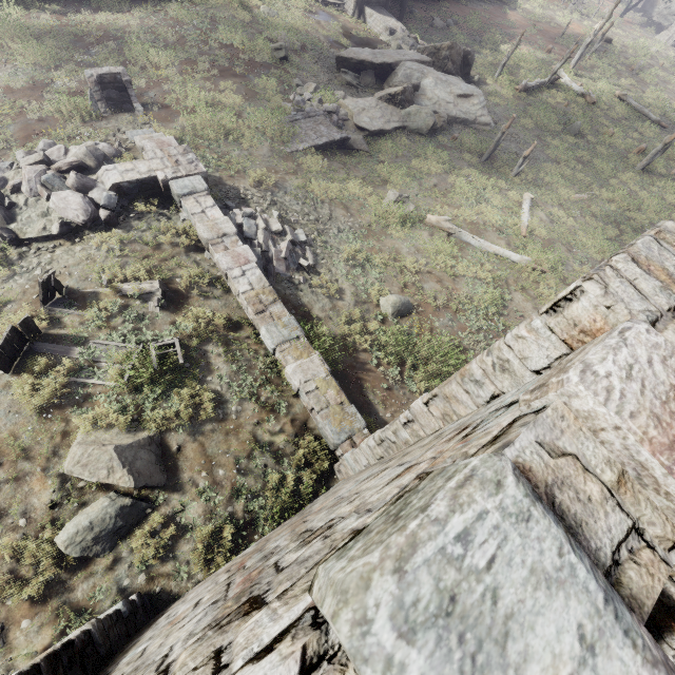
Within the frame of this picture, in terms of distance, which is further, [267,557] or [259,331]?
[259,331]

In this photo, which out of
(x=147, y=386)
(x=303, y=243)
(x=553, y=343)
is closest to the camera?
(x=553, y=343)

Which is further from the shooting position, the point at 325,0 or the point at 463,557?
the point at 325,0

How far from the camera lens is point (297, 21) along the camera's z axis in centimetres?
2158

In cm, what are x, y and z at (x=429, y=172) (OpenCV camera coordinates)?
(420, -750, 1534)

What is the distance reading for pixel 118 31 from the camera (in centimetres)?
1658

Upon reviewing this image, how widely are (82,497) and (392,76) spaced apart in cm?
2380

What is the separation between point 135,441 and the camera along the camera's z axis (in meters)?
6.05

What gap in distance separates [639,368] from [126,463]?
6771mm

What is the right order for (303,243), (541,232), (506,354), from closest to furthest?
(506,354) < (303,243) < (541,232)

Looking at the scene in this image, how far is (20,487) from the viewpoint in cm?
564

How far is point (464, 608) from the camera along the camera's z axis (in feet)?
2.56

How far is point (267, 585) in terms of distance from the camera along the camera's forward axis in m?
1.74

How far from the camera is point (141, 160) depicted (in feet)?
30.9

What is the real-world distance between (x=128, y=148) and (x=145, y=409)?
29.6ft

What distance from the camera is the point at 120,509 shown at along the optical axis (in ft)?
18.1

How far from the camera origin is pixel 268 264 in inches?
380

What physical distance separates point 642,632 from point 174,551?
6595mm

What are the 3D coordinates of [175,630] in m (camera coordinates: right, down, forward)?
(-1.15, 2.07, 2.39)

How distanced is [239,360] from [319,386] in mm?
1986

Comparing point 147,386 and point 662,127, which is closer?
point 147,386

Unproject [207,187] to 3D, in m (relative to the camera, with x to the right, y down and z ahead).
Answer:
(-3.64, -4.20, 9.43)

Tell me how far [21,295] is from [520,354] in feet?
32.8
